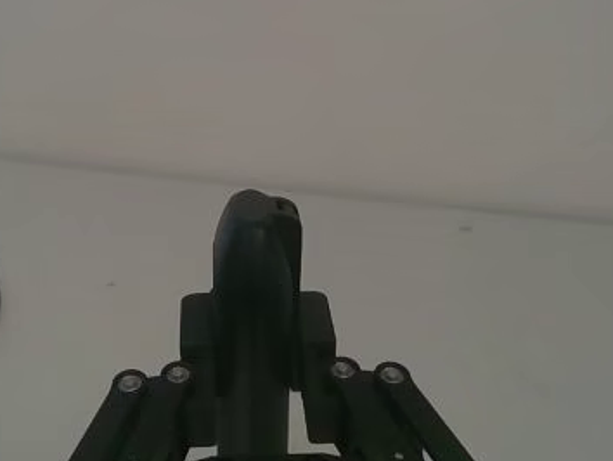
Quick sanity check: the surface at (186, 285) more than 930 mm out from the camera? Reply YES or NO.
NO.

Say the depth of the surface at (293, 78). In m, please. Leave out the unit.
0.522

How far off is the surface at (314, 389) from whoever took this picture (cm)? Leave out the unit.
15.3

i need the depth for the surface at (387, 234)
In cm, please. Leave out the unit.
49.2

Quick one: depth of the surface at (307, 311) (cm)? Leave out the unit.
16.3

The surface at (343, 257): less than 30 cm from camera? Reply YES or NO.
NO.

